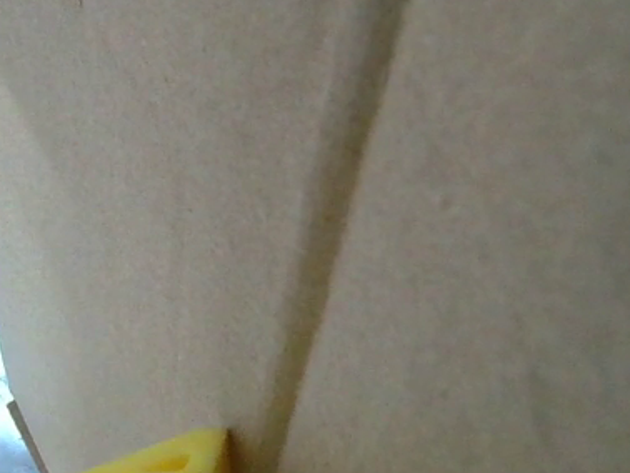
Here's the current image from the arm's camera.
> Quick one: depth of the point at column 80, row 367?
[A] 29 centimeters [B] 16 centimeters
[B] 16 centimeters
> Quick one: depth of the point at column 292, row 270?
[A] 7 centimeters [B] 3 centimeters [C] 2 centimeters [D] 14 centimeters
[A] 7 centimeters
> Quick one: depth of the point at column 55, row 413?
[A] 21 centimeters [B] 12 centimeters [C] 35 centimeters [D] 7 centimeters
[A] 21 centimeters
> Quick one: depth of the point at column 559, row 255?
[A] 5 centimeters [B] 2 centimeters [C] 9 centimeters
[A] 5 centimeters
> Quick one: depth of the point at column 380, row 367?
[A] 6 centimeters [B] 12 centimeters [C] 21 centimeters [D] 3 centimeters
[A] 6 centimeters
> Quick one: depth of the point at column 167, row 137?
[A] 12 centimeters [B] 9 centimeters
[B] 9 centimeters
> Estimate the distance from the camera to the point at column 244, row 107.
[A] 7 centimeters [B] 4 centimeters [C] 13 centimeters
[A] 7 centimeters
